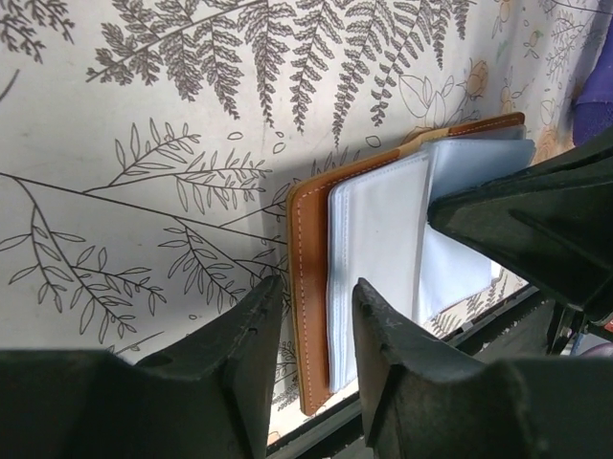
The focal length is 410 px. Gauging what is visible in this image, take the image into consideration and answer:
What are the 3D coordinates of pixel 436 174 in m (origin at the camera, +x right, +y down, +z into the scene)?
(0.058, -0.025, 0.183)

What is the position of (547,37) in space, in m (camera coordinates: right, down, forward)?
(0.140, -0.111, 0.233)

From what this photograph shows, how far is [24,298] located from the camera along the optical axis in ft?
0.334

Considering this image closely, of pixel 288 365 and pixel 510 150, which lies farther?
pixel 510 150

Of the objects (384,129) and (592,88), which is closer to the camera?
(384,129)

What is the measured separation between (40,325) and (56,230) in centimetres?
2.5

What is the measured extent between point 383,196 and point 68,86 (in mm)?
107

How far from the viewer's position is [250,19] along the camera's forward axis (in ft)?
0.385

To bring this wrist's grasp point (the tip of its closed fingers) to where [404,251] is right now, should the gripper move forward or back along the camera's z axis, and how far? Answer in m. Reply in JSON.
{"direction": "forward", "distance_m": 0.033}

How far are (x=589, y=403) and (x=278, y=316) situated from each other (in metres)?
0.102

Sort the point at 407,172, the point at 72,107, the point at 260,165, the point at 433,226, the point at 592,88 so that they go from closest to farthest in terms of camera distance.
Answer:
1. the point at 72,107
2. the point at 260,165
3. the point at 407,172
4. the point at 433,226
5. the point at 592,88

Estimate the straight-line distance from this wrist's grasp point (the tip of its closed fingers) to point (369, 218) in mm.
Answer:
33

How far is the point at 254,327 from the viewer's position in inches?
3.77

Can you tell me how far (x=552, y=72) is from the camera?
0.249 m

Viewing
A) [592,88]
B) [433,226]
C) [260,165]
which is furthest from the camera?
[592,88]

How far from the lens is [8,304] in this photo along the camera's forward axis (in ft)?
0.327

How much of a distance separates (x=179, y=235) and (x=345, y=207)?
0.185ft

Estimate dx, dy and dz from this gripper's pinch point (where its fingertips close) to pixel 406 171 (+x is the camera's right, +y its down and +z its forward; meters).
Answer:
(0.037, -0.044, 0.016)

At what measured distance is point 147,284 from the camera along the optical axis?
121 mm

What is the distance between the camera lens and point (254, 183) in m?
0.134

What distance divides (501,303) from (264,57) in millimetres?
277

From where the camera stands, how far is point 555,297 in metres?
0.185

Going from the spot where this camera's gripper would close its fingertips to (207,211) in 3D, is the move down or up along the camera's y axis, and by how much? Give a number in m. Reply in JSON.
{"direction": "up", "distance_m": 0.026}

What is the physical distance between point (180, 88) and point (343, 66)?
0.060 m

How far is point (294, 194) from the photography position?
0.137 m

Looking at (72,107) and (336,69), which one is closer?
(72,107)

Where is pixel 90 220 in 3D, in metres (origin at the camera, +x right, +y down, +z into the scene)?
(-0.055, -0.002, 0.106)
